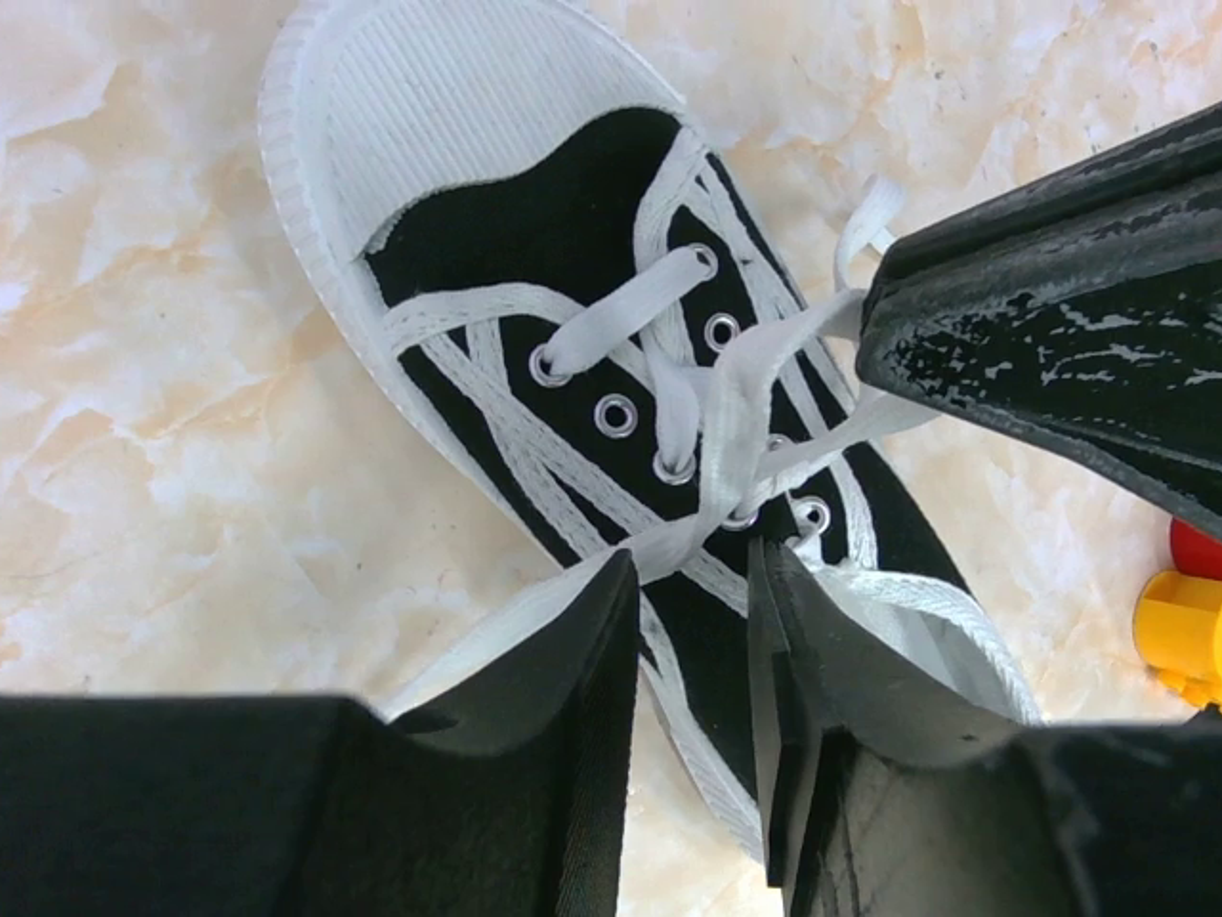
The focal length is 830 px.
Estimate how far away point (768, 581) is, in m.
0.128
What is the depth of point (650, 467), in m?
0.161
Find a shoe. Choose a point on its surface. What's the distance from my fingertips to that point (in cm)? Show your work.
Where the fingertips would meet: at (702, 566), depth: about 14.9 cm
Shoe: at (539, 258), depth: about 16.4 cm
Forward = object depth - fingertip depth = 16.4 - 14.9 = 1.5 cm
Right of the fingertips: about -3.2 cm
Down from the fingertips: about -5.9 cm
Total distance = sqrt(forward^2 + right^2 + down^2) = sqrt(1.5^2 + (-3.2)^2 + (-5.9)^2) = 6.9 cm
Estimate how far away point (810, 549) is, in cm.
16.1
